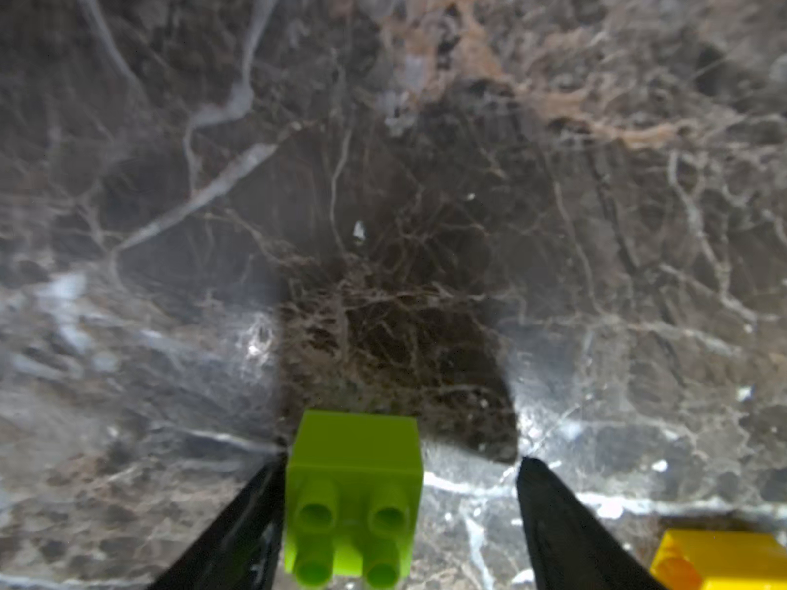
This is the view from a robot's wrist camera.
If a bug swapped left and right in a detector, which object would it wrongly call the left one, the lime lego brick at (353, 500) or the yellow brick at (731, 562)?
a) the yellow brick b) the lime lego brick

a

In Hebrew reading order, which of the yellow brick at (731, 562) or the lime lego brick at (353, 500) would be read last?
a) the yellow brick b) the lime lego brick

b

